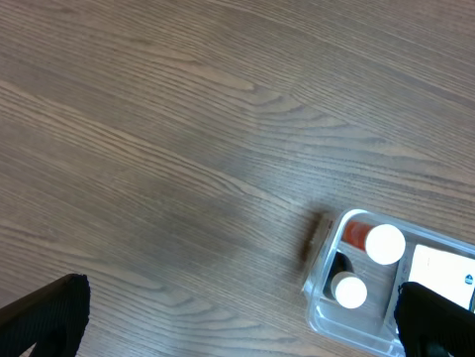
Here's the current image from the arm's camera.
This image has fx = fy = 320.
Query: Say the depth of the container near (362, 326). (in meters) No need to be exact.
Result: Around 0.41 meters.
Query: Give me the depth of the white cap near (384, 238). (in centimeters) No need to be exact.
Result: Around 28 centimeters.
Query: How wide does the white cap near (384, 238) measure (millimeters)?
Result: Around 35 millimeters.
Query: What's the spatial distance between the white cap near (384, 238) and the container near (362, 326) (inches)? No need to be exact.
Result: Around 8 inches.
